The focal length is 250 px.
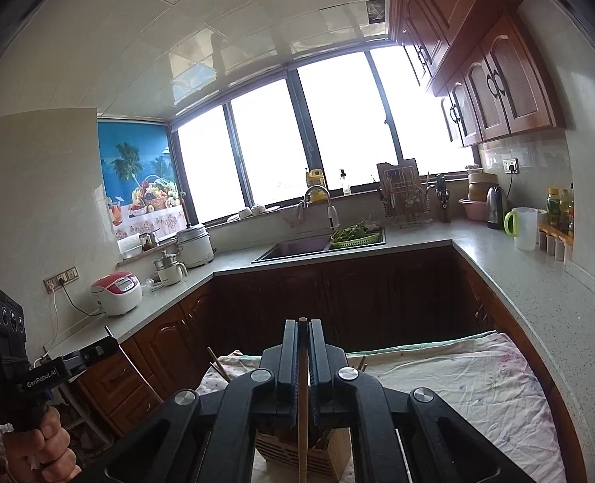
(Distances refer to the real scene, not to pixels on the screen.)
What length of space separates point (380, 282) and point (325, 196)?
30.14 inches

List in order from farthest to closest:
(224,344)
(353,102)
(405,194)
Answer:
(353,102) > (224,344) > (405,194)

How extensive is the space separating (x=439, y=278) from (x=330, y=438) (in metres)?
1.129

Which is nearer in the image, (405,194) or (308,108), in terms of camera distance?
(405,194)

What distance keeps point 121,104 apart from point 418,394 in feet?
7.620

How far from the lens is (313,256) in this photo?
1336 millimetres

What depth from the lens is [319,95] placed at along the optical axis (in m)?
1.772

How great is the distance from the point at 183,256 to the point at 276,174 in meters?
1.024

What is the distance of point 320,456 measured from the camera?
0.220 metres

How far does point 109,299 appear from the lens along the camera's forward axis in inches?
39.71

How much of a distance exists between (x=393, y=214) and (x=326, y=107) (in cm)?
103.2

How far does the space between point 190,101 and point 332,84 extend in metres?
1.352

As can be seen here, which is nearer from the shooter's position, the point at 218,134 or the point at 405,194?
the point at 405,194

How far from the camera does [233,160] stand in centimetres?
212.9

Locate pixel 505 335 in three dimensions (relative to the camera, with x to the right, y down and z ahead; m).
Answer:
(0.508, 0.214, 0.404)

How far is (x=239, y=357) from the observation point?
648 mm

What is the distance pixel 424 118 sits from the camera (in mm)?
1557

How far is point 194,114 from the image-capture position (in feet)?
6.819

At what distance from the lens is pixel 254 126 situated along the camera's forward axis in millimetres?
2005

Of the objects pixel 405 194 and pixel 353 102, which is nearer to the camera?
pixel 405 194

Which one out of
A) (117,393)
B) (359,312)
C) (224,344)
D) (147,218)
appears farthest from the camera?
(147,218)

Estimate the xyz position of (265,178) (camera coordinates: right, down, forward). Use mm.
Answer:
(-278, -550, 2102)

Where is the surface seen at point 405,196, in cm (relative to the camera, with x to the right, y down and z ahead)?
(66.4, -28.7, 141.3)
